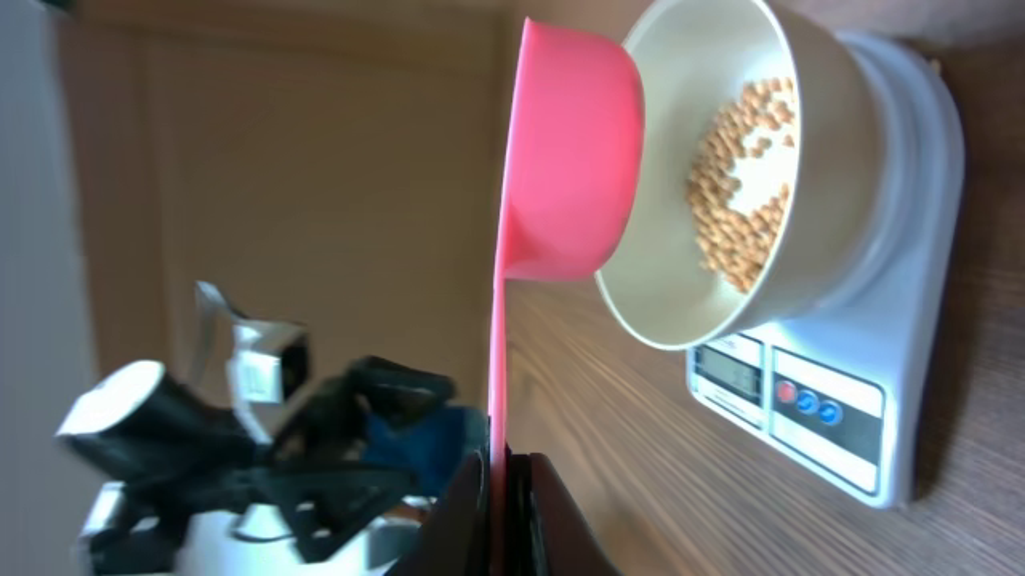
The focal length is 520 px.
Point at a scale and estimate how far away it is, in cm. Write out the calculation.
Position in the image: (812, 378)
Edges: (785, 453), (953, 102)
Size in pixels = √((953 − 785)² + (453 − 102)²) = 389 px
True size ≈ 18.5 cm
Distance = focal length × true size ÷ size in pixels = 520 × 18.5 ÷ 389 = 24.7 cm
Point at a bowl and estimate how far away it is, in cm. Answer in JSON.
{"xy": [707, 47], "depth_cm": 26.3}
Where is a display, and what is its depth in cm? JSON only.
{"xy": [716, 365], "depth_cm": 33.6}
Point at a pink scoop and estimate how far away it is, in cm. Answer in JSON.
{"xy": [578, 96], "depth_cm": 11.3}
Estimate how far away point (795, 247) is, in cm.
18.3
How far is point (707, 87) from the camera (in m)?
0.29
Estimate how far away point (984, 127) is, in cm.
20.6
